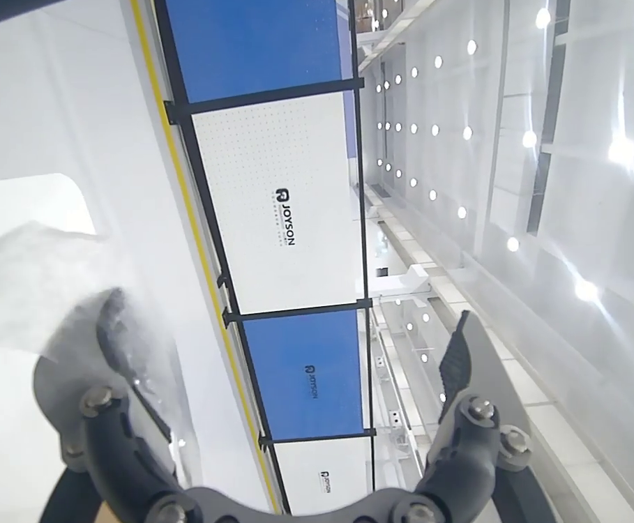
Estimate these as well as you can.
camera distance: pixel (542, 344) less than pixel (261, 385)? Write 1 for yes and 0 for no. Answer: 0
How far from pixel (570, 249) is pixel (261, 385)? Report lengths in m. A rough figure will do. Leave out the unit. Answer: 8.5
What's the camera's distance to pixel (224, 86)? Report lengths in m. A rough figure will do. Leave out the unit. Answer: 2.1
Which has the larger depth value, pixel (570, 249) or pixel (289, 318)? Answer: pixel (570, 249)
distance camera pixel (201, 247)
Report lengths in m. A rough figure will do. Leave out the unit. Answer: 2.3
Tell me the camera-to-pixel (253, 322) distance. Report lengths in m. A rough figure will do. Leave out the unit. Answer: 2.7
